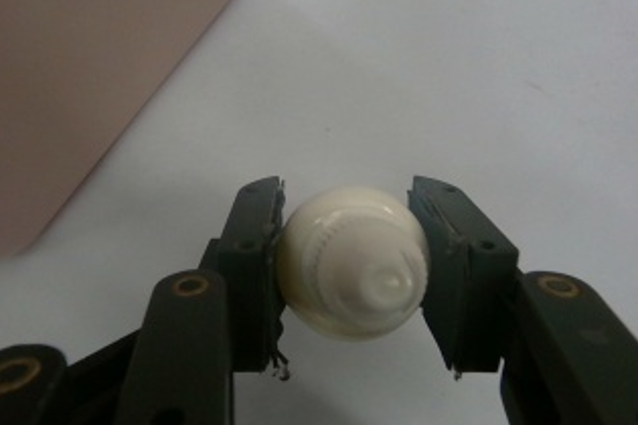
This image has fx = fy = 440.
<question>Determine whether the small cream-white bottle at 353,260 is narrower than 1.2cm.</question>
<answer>No</answer>
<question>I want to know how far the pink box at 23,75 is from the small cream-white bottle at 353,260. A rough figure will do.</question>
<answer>8cm</answer>
